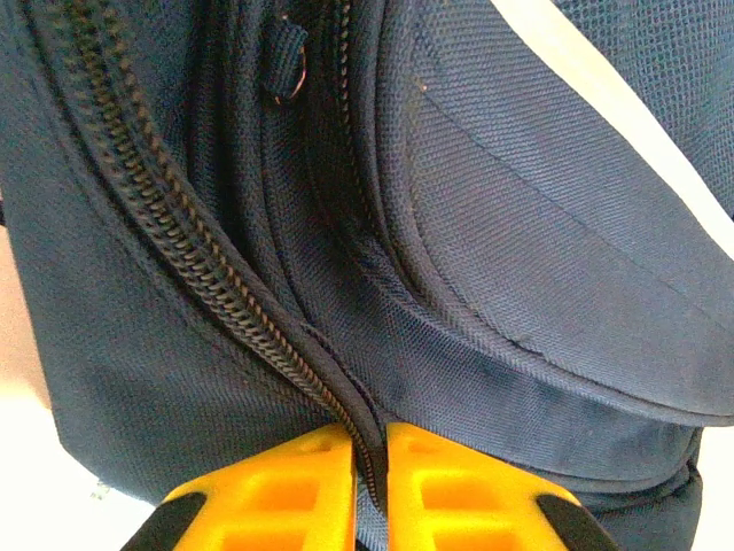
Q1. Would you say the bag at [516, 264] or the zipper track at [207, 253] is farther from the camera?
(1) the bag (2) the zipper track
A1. (1)

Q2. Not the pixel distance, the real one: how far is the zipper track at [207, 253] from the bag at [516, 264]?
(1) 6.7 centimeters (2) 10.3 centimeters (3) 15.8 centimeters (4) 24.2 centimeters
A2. (1)

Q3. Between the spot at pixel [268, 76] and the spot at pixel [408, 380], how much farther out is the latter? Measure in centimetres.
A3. 2.3 centimeters

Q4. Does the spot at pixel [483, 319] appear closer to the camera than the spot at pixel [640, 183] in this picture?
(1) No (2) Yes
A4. (2)

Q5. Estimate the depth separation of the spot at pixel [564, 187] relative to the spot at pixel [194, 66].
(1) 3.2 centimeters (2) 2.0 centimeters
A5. (1)

